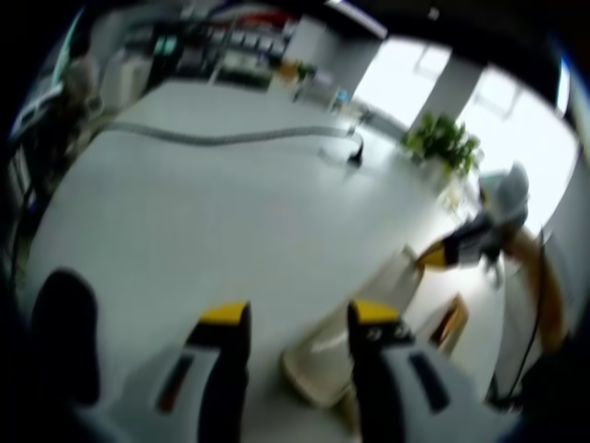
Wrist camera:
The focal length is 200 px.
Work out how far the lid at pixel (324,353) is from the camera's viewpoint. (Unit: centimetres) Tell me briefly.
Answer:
I'd estimate 11.9 cm.
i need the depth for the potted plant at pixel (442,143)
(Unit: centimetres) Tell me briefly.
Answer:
The depth is 68.6 cm.
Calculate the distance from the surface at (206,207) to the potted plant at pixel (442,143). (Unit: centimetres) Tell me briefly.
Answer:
98.9 cm
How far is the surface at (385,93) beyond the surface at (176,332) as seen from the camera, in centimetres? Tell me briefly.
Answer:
By about 262.3 cm.
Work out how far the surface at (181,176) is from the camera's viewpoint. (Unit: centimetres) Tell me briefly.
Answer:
Depth: 18.4 cm.
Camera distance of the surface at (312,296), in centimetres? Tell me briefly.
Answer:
I'd estimate 15.2 cm.
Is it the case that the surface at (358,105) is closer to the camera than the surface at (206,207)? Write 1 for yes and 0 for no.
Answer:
0
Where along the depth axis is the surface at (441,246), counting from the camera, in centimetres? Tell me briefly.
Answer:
22.0 cm or so.
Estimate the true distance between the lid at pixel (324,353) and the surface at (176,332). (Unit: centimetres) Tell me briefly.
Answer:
Straight line: 10.6 cm.
